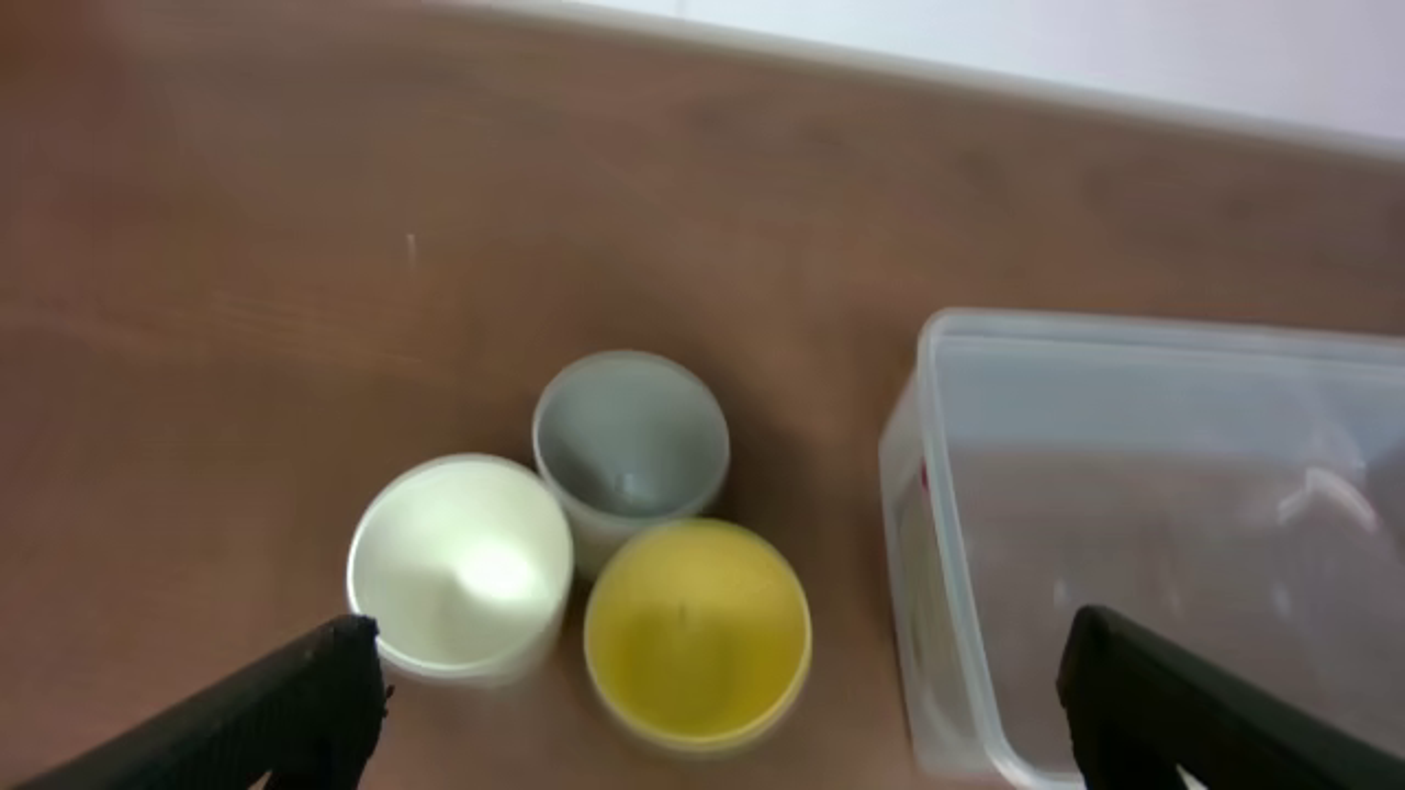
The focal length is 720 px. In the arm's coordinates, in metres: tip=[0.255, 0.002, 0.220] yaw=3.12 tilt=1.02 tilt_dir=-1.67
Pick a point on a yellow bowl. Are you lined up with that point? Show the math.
Yellow bowl: pixel (694, 613)
Where the gripper would land if lowered straight down: (634, 774)
Error right in the image ~ 0.020 m
Error up in the image ~ 0.058 m
Image right, in the arm's axes = (cos(yaw), sin(yaw)) = (cos(3.12), sin(3.12)) = (-1.000, 0.022)
Image up, in the arm's axes = (-sin(yaw), cos(yaw)) = (-0.022, -1.000)
Move = error right * image right + error up * image up = 0.020 * (-1.000, 0.022) + 0.058 * (-0.022, -1.000) = (-0.021, -0.058) m
New position = tip + move = (0.255, 0.002) + (-0.021, -0.058) = (0.234, -0.056) m
Distance to move = sqrt((-0.021)**2 + (-0.058)**2) = 0.062 m
Lined up (within 0.02 m)? 0.062 >= 0.02, so no
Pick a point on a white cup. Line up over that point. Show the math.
White cup: pixel (462, 545)
Where the gripper would land if lowered straight down: (634, 774)
Error right in the image ~ -0.079 m
Error up in the image ~ 0.081 m
Image right, in the arm's axes = (cos(yaw), sin(yaw)) = (cos(3.12), sin(3.12)) = (-1.000, 0.022)
Image up, in the arm's axes = (-sin(yaw), cos(yaw)) = (-0.022, -1.000)
Move = error right * image right + error up * image up = -0.079 * (-1.000, 0.022) + 0.081 * (-0.022, -1.000) = (0.077, -0.083) m
New position = tip + move = (0.255, 0.002) + (0.077, -0.083) = (0.332, -0.081) m
Distance to move = sqrt(0.077**2 + (-0.083)**2) = 0.113 m
Lined up already (within 0.02 m)? 0.113 >= 0.02, so no
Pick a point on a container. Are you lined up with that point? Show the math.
Container: pixel (1144, 468)
Where the gripper would land if lowered straight down: (634, 774)
Error right in the image ~ 0.273 m
Error up in the image ~ 0.156 m
Image right, in the arm's axes = (cos(yaw), sin(yaw)) = (cos(3.12), sin(3.12)) = (-1.000, 0.022)
Image up, in the arm's axes = (-sin(yaw), cos(yaw)) = (-0.022, -1.000)
Move = error right * image right + error up * image up = 0.273 * (-1.000, 0.022) + 0.156 * (-0.022, -1.000) = (-0.276, -0.150) m
New position = tip + move = (0.255, 0.002) + (-0.276, -0.150) = (-0.021, -0.148) m
Distance to move = sqrt((-0.276)**2 + (-0.150)**2) = 0.314 m
Lined up (within 0.02 m)? 0.314 >= 0.02, so no
